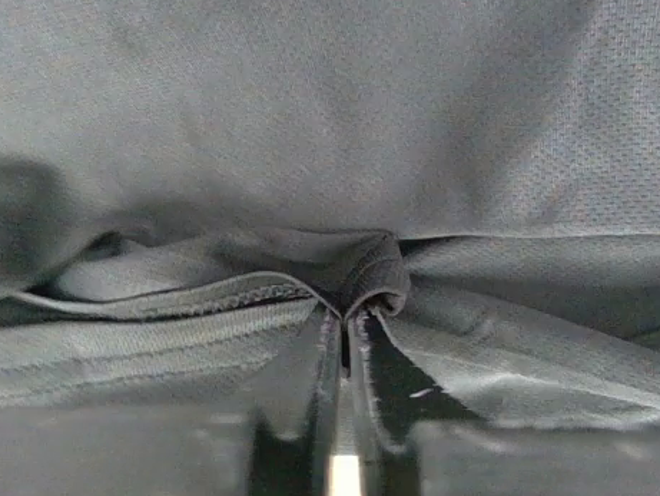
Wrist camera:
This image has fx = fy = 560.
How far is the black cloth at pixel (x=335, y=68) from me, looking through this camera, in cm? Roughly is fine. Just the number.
12
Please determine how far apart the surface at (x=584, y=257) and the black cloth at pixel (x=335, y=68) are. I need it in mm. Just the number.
73
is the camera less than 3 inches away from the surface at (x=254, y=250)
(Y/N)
N
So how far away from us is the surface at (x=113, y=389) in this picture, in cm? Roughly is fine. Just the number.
16
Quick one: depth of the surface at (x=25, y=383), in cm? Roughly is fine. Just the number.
16
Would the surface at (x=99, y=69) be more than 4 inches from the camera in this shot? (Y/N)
Y
